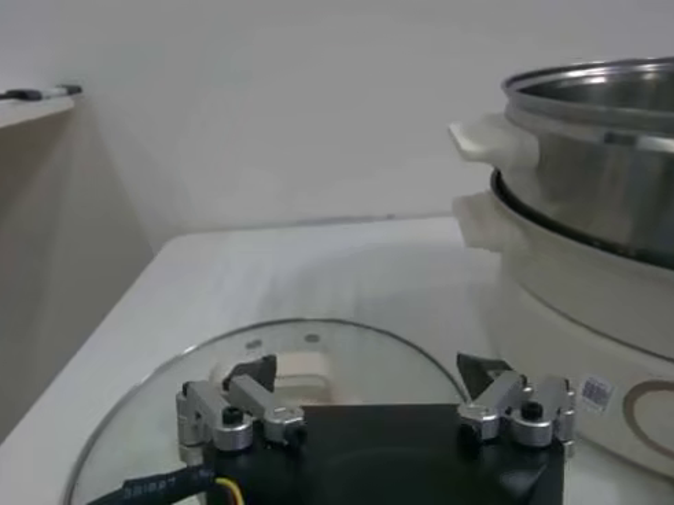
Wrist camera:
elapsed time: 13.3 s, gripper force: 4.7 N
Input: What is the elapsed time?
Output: 13.3 s
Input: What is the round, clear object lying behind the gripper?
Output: A glass lid
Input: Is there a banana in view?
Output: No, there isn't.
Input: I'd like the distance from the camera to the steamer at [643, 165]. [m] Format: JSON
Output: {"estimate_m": 0.211}
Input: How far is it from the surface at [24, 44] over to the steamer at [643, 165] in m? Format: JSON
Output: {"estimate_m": 0.708}
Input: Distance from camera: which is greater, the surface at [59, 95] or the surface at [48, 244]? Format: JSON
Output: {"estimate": "surface at [48, 244]"}
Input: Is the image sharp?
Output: No, the image looks somewhat soft and slightly blurry.
